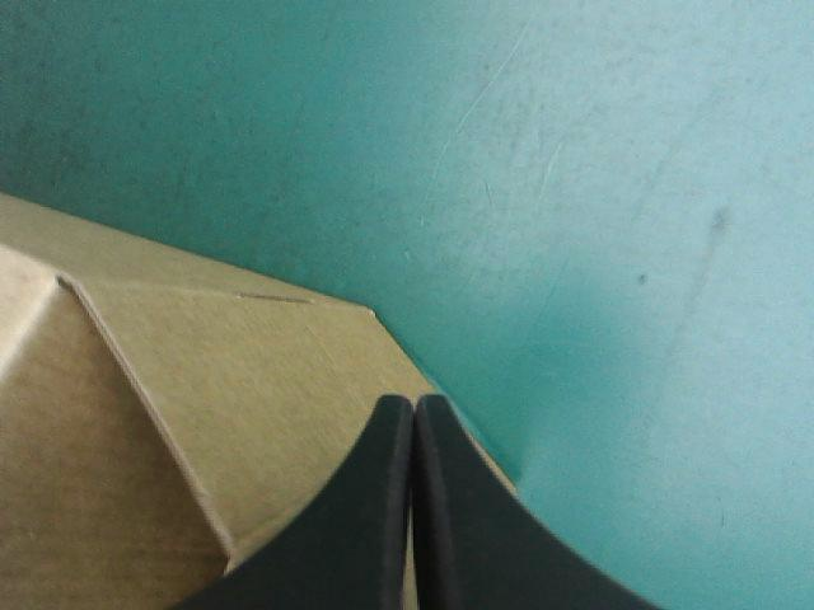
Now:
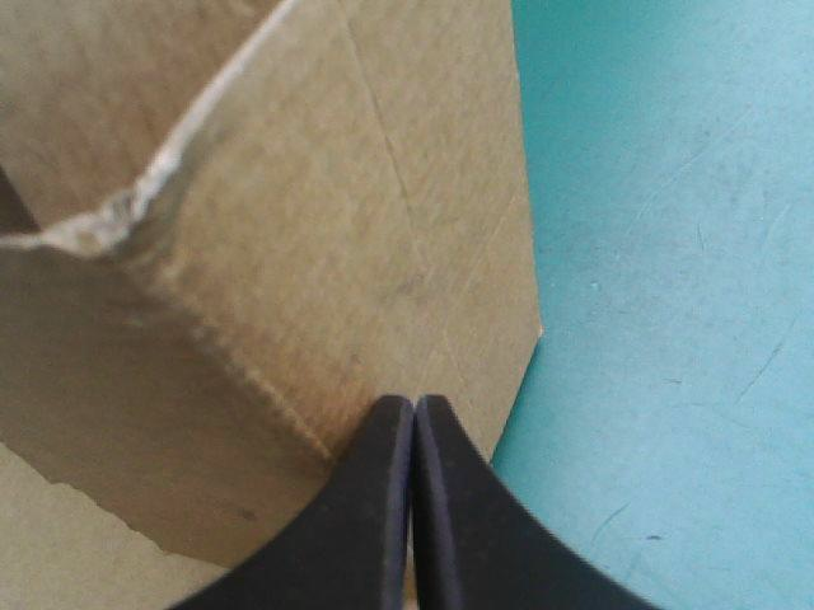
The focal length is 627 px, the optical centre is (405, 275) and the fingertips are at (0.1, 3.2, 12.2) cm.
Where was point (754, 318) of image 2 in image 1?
[535, 265]
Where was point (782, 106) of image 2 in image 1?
[555, 19]
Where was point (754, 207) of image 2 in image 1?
[532, 151]
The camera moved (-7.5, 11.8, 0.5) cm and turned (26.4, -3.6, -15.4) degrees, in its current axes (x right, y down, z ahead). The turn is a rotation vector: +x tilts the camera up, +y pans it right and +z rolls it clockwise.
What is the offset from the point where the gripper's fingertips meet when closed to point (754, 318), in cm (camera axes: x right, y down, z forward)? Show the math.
In image 1: (535, 265)
Lens distortion: small
Without the rotation = (535, 265) rotated by (-26.4, 3.6, 15.4) degrees = (550, 621)
Parallax in y = 621 - 318 = 303 px
Pixels from centre = 621 - 275 = 346 px
Depth = (focal length × move down - pixels from centre × move ahead) / parallax = (627 × 11.8 - 346 × 0.5) / 303 = (7398.6 - 173) / 303 = 7225.6 / 303 = 23.8 cm
Right of the camera = (x - centre x) × depth / focal length = (754 - 405) × 23.8 / 627 = 13.2 cm
Down from the camera = (y - centre y) × depth / focal length = (318 - 275) × 23.8 / 627 = 1.6 cm
From the fingertips = (right, down, depth) - fingertips = (13.2, 1.6, 23.8) - (0.1, 3.2, 12.2) = (13.1, -1.6, 11.6) cm
Between the fingers? no
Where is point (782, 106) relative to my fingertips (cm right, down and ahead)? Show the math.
In image 1: (555, 19)
Lens distortion: small
Without the rotation = (555, 19) rotated by (-26.4, 3.6, 15.4) degrees = (610, 367)
Parallax in y = 367 - 106 = 261 px
Pixels from centre = 367 - 275 = 92 px
Depth = (focal length × move down - pixels from centre × move ahead) / parallax = (627 × 11.8 - 92 × 0.5) / 261 = (7398.6 - 46) / 261 = 7352.6 / 261 = 28.2 cm
Right of the camera ≈ 16.8 cm
Down from the camera ≈ -7.5 cm
From the fingertips = (right, down, depth) - fingertips = (16.8, -7.5, 28.2) - (0.1, 3.2, 12.2) = (16.7, -10.7, 16.0) cm
Between the fingers? no
